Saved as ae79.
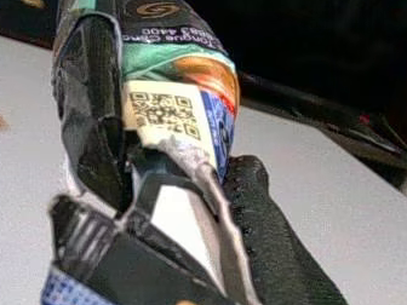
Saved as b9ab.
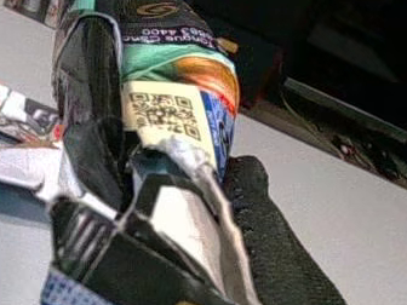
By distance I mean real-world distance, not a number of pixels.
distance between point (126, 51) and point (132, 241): 4 cm
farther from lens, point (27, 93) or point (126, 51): point (27, 93)
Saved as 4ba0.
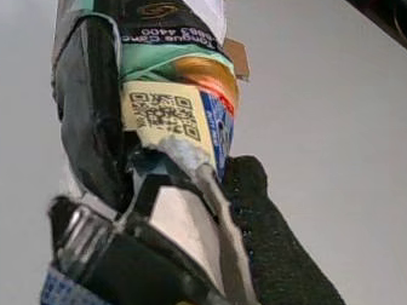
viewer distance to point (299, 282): 7 cm
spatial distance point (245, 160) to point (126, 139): 2 cm
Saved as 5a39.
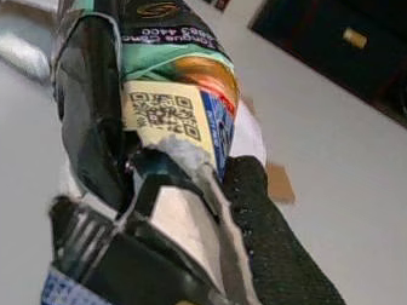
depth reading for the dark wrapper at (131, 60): 8 cm
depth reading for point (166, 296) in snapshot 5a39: 6 cm
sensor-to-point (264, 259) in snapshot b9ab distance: 7 cm
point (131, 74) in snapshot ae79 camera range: 7 cm
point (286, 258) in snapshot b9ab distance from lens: 7 cm
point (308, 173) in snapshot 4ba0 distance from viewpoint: 31 cm
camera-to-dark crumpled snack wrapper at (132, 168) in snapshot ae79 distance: 6 cm
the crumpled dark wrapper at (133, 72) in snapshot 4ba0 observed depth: 8 cm
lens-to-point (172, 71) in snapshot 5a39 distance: 8 cm
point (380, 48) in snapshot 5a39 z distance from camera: 104 cm
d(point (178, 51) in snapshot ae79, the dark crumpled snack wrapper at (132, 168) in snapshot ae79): 3 cm
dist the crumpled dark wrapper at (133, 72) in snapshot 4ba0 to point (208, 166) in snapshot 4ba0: 2 cm
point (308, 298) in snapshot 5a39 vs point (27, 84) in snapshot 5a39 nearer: point (308, 298) in snapshot 5a39
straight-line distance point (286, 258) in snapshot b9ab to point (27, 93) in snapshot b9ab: 43 cm
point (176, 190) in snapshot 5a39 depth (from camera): 6 cm
